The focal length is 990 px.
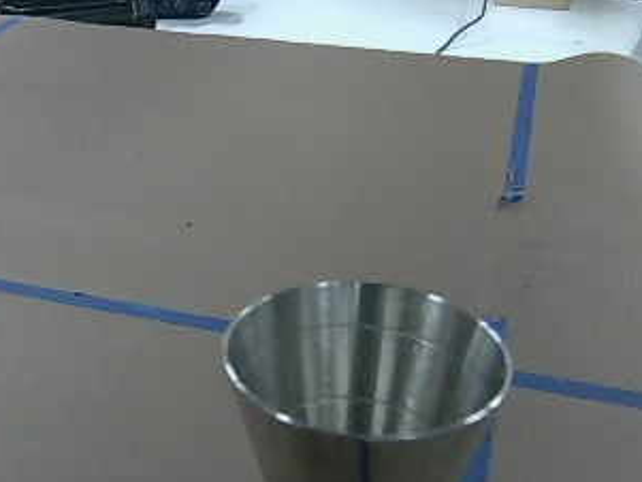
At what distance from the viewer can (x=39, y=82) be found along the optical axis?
25.59 inches

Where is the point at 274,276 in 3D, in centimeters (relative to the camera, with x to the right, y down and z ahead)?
(-2.0, 1.5, 43.1)

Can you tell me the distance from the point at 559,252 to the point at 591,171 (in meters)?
0.103

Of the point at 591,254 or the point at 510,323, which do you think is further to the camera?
the point at 591,254

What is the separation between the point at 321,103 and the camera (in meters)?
0.633

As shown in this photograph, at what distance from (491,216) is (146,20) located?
70.8cm

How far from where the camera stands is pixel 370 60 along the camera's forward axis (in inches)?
28.42

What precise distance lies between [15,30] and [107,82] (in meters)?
0.156

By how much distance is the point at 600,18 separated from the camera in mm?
1256

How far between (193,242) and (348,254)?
7.1 cm

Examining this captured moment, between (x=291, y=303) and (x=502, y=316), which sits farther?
(x=502, y=316)

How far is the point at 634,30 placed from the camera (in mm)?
1210

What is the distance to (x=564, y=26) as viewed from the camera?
1220 mm

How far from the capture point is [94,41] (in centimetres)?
74.4

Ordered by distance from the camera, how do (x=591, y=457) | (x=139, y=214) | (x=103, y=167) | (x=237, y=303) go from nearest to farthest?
(x=591, y=457) → (x=237, y=303) → (x=139, y=214) → (x=103, y=167)

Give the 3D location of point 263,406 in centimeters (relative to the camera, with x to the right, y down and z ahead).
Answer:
(-0.9, 2.7, 16.0)

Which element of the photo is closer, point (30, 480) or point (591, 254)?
point (30, 480)

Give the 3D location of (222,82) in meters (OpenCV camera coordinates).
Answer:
(-0.066, -0.107, 0.664)

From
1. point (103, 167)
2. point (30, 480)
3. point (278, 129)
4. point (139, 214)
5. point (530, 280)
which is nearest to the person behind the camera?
point (30, 480)

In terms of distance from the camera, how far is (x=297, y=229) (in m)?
0.473

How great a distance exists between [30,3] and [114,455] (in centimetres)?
82.4

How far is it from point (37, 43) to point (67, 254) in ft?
1.146

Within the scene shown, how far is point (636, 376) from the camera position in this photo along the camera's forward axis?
0.381m
